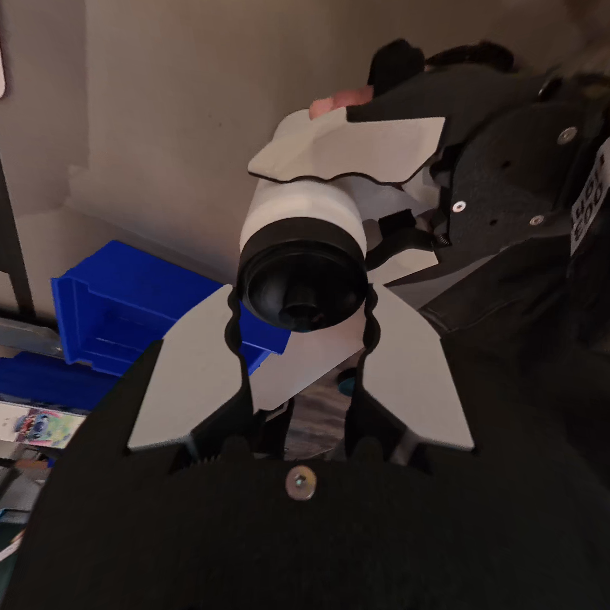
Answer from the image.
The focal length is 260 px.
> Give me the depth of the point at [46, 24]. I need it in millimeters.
209 mm.
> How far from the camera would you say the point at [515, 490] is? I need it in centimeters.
5.1 cm.
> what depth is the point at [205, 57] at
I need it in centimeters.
22.1 cm.
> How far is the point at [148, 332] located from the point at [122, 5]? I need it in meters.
0.438 m.
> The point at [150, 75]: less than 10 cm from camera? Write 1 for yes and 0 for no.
0
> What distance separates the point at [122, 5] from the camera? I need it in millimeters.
201 mm.
